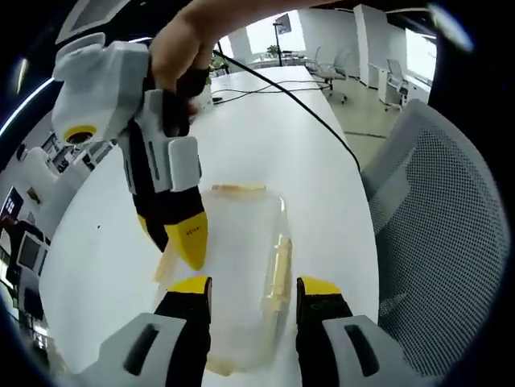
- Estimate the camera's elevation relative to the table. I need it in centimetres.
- About 20.1 centimeters.
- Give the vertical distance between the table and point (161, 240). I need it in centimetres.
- About 7.7 centimeters.
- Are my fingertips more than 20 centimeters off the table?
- Nope.
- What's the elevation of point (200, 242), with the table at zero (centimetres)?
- About 10.5 centimeters.
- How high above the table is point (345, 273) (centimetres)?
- About 0.0 centimeters.
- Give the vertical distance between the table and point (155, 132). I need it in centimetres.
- About 17.5 centimeters.
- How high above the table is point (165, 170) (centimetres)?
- About 15.5 centimeters.
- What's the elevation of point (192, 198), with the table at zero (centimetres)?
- About 13.1 centimeters.
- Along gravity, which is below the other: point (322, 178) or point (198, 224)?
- Point (322, 178).
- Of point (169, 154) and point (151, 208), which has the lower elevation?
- Point (151, 208).
